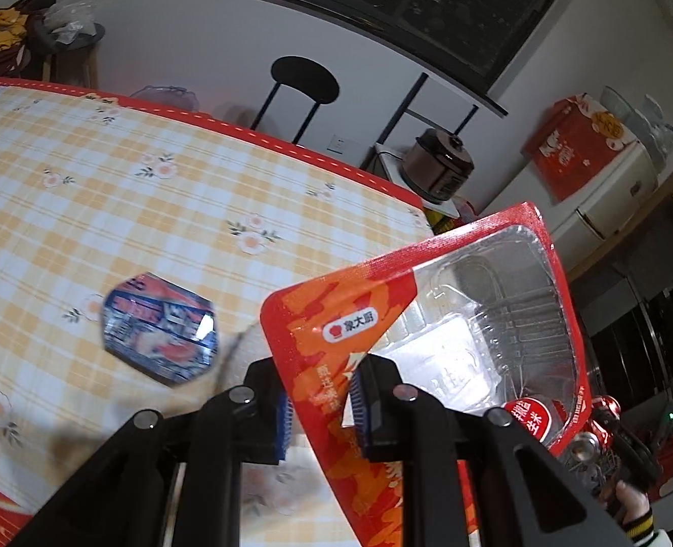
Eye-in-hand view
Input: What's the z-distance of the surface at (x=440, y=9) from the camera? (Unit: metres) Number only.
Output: 0.981
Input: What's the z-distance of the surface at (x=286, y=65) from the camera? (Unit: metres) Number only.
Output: 0.829
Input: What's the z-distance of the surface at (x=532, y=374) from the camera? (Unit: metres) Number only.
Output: 0.136
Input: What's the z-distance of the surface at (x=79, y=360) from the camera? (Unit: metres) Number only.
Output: 0.214
